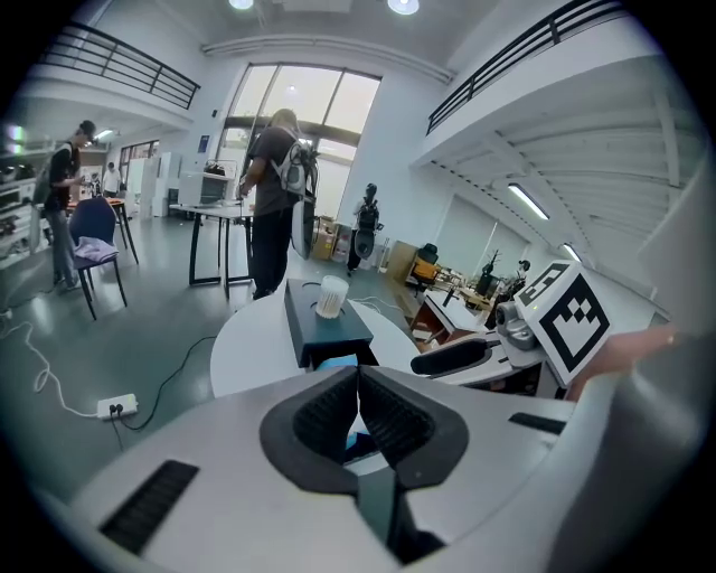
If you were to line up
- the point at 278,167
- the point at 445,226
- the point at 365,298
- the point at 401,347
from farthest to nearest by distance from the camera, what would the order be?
the point at 445,226 → the point at 365,298 → the point at 278,167 → the point at 401,347

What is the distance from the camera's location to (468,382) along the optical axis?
0.346 ft

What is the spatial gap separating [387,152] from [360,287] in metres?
3.000

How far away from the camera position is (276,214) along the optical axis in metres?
1.008

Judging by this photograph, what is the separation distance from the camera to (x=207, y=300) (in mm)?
1202

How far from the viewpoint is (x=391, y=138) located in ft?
9.828

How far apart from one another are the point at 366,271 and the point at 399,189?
200.1 centimetres

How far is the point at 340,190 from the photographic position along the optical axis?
144.34 inches

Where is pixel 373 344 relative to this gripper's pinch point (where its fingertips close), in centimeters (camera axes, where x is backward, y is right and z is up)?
(-33.6, 3.6, -11.3)

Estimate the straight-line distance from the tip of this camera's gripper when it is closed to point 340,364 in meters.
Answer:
0.208

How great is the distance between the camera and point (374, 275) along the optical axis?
10.754ft

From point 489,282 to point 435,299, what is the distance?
3.971 metres

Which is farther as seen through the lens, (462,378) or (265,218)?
(265,218)

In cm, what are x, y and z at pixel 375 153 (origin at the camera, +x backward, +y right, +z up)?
(-313.1, 39.3, 278.0)

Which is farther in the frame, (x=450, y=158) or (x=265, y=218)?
(x=450, y=158)

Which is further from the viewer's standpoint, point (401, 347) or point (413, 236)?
point (413, 236)

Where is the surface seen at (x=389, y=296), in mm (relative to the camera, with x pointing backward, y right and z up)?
(-2602, 510, -203)

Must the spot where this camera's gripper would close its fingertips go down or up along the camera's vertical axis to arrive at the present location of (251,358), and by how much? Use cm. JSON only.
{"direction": "down", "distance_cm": 8.9}

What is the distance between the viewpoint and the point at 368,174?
329.9 centimetres

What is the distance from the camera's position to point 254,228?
1039 millimetres

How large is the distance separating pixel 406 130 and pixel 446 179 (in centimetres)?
146.6

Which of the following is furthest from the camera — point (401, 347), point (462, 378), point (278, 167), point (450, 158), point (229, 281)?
point (450, 158)

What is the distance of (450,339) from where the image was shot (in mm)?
1237

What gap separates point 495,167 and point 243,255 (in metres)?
4.371

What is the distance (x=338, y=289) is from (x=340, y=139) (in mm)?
4353

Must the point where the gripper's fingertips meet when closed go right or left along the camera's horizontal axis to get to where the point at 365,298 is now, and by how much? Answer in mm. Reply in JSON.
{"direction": "right", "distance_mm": 101}

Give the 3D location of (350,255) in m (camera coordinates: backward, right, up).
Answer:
(-2.995, -0.113, 0.487)
